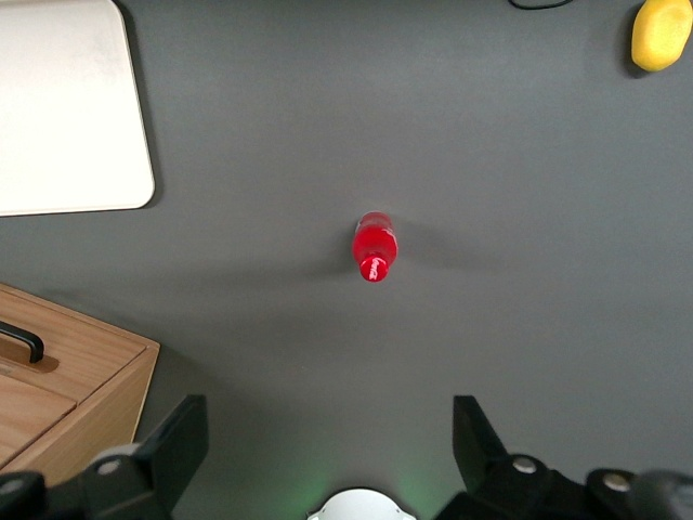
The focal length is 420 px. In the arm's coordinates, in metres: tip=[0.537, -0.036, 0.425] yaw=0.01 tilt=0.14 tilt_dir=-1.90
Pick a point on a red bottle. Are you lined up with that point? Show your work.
Red bottle: pixel (374, 248)
Where the gripper would land: (358, 224)
Offset right in the image ≈ 0.019 m
Offset up in the image ≈ -0.007 m
Image right, in the arm's axes = (cos(yaw), sin(yaw)) = (cos(0.01), sin(0.01)) = (1.000, 0.010)
Image up, in the arm's axes = (-sin(yaw), cos(yaw)) = (-0.010, 1.000)
Move = offset right * image right + offset up * image up = 0.019 * (1.000, 0.010) + (-0.007) * (-0.010, 1.000) = (0.019, -0.007) m
Target = tip + move = (0.537, -0.036) + (0.019, -0.007) = (0.556, -0.043) m
Length of the move = sqrt(0.019^2 + (-0.007)^2) = 0.02025 m
Lined up (within 0.02 m)? 0.02025 >= 0.02, so no
